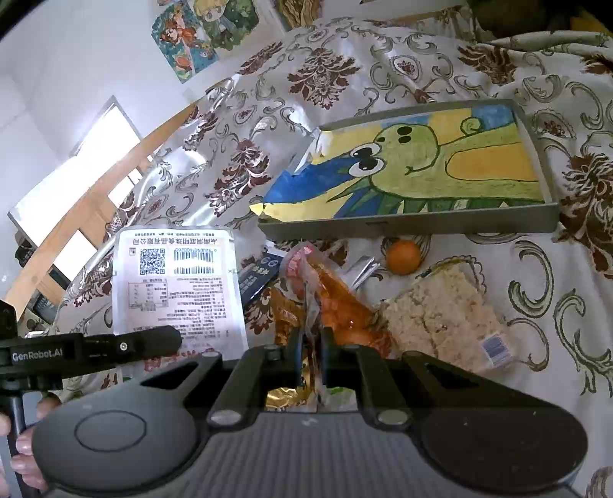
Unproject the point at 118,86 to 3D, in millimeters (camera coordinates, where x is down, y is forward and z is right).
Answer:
(-979, 1050, -1045)

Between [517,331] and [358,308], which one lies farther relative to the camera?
[358,308]

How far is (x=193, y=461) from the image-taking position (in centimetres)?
4.0

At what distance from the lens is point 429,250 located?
260 mm

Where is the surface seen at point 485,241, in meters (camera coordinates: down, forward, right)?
(-0.023, 0.224, 0.160)

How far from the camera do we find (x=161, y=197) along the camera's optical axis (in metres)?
0.565

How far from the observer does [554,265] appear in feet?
0.557

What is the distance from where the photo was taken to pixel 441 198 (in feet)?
0.951

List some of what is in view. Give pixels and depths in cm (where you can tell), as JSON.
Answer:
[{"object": "clear orange snack bag", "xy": [337, 302]}, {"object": "small orange", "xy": [402, 256], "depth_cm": 25.8}]

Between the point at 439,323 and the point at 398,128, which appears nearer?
the point at 439,323

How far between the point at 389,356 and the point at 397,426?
0.544 ft

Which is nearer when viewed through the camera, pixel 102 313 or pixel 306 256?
pixel 306 256

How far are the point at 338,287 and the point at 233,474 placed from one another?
20.7cm

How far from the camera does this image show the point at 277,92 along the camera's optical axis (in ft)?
1.826

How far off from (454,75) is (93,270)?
770 mm

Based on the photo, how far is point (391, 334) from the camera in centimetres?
20.7

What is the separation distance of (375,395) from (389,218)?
22.7cm

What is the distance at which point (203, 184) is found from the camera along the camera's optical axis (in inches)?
23.01
